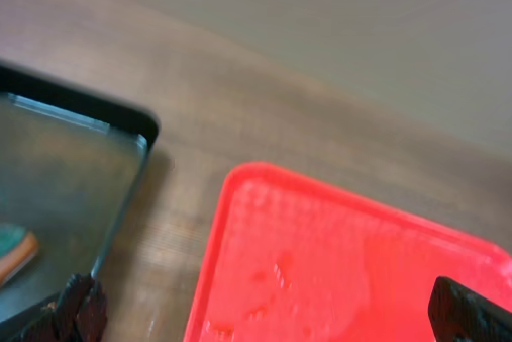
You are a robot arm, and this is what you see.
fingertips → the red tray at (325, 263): 250 mm
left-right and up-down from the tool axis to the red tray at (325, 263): right: 59 mm, down: 150 mm
